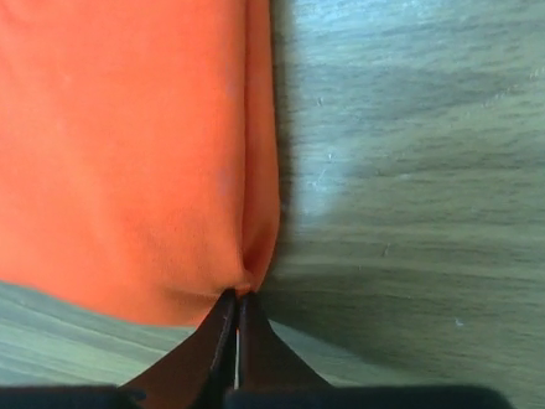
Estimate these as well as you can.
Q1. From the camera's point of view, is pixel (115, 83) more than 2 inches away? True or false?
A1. true

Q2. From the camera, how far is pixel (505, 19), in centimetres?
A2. 9 centimetres

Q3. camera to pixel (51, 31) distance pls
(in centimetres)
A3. 14 centimetres

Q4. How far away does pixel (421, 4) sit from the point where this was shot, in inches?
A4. 4 inches

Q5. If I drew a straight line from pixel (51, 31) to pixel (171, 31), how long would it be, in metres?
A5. 0.04 metres

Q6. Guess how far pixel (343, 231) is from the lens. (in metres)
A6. 0.13 metres

